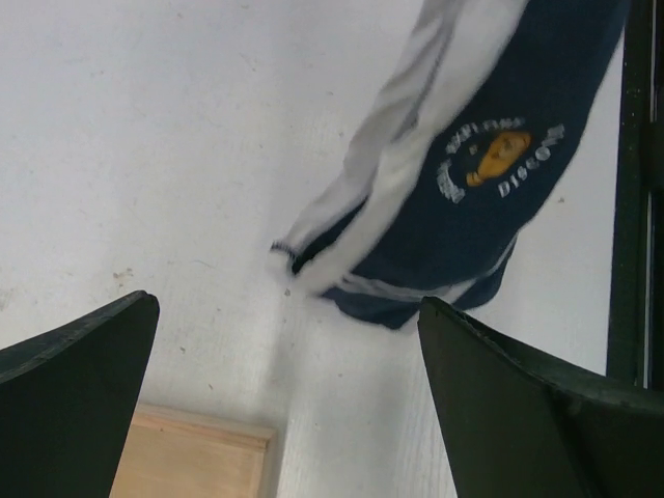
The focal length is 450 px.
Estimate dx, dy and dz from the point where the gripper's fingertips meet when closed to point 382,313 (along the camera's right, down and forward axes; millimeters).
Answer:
(50, 27, 169)

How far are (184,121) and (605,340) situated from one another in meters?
0.354

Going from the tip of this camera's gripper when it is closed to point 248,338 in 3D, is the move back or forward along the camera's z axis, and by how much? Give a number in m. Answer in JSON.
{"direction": "forward", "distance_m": 0.171}

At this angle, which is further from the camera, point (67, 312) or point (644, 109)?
point (644, 109)

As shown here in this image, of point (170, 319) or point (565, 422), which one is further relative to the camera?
point (170, 319)

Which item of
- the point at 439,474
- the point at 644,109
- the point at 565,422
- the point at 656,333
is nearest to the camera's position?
the point at 565,422

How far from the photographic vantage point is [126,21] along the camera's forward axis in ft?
1.282

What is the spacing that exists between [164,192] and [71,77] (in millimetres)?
145

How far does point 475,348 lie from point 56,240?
347 millimetres

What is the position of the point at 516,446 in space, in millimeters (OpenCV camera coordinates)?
(33, 36, 83)

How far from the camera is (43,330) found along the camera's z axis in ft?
1.058

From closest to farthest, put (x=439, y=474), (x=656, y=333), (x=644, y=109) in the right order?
(x=439, y=474) < (x=656, y=333) < (x=644, y=109)

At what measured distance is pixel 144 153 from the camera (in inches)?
14.07

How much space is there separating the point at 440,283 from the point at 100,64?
352mm

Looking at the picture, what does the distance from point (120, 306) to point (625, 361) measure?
12.78 inches

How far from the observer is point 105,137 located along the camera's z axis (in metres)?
0.362

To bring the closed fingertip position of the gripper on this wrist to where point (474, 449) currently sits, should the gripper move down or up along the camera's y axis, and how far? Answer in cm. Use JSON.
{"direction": "down", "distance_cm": 2.6}

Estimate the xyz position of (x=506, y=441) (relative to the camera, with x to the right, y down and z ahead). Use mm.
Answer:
(33, 36, 86)

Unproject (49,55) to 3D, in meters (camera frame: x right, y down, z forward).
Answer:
(-0.253, -0.174, 0.384)

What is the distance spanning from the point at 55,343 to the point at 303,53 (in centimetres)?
34.2

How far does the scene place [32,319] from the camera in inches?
12.77

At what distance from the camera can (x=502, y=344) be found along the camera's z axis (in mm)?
102

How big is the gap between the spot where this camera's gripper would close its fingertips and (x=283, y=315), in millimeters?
178

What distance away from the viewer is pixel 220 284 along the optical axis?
32.9 cm

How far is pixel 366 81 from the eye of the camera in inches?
14.54

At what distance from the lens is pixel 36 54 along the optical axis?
384 mm

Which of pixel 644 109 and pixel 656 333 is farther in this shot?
pixel 644 109
